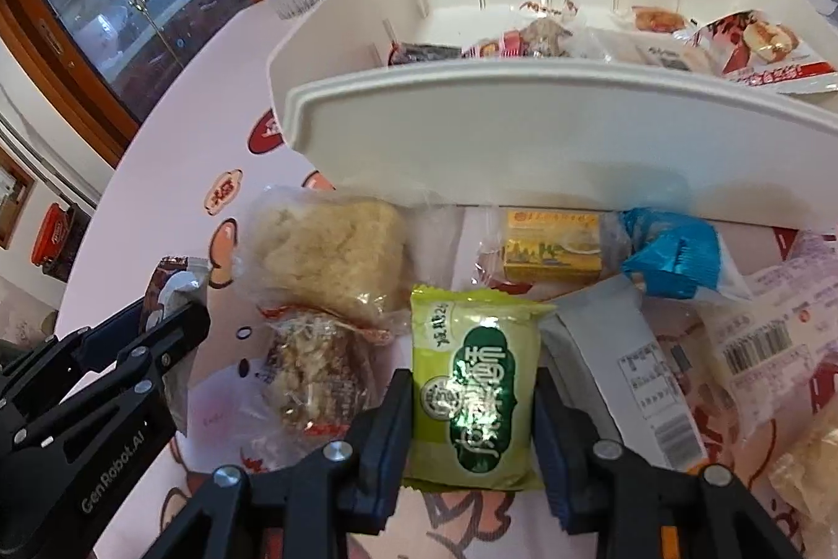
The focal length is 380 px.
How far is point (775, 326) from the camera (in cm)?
10.5
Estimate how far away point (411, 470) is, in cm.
10.5
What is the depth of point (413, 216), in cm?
18.9
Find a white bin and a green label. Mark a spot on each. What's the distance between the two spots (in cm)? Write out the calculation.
White bin: pixel (556, 132), depth ≈ 12.5 cm
Green label: pixel (484, 366), depth ≈ 10.7 cm
Gap in the image plane ≈ 8.2 cm
Depth gap = 12.5 - 10.7 = 1.8 cm
Straight-line distance = √(gap in the image plane² + depth gap²) = √(8.2² + 1.8²) = 8.4 cm
